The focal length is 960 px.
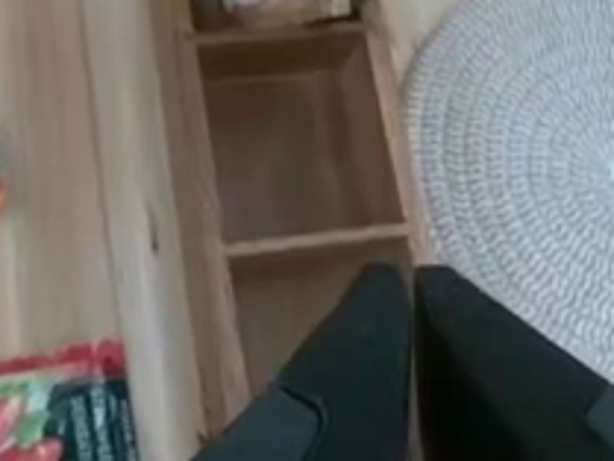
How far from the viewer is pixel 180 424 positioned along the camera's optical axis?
34.0cm

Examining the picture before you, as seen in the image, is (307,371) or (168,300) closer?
(307,371)

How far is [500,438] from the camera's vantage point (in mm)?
74

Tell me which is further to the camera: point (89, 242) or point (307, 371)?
point (89, 242)

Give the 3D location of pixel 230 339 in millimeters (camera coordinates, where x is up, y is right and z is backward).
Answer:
(-34, -24, -307)

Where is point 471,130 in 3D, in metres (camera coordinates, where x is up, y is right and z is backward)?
(0.041, 0.067, -0.388)

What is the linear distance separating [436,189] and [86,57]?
0.480 ft

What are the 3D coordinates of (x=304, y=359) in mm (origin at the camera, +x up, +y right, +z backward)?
(-11, 0, -81)

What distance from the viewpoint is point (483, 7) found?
0.406 metres

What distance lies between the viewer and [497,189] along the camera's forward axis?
15.12 inches

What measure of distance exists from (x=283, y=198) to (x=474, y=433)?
285 mm

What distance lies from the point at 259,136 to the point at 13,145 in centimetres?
9.2

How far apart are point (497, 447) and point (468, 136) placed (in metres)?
0.322

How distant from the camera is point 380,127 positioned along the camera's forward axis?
0.340m

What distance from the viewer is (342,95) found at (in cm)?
37.1

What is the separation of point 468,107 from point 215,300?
146mm

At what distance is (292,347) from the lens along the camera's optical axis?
35.1 centimetres

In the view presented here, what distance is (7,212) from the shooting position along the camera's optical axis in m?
0.344

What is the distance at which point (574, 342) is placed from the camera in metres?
0.373

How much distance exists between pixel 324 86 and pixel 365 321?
292 mm
